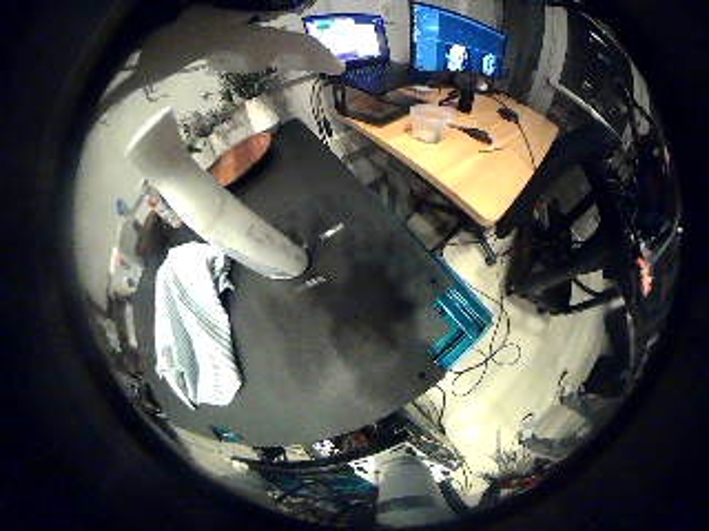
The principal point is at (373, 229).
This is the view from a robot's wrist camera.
farther item, pixel [468, 324] vs pixel [235, 136] ... pixel [235, 136]
pixel [289, 178] z distance from camera (cm) ... 36.4
pixel [322, 310]/pixel [340, 182] farther from lens ... pixel [340, 182]
Euclidean pixel [289, 178]–pixel [468, 324] (cm) ... 45.8
deeper of pixel [317, 348] and pixel [470, 255] ... pixel [470, 255]
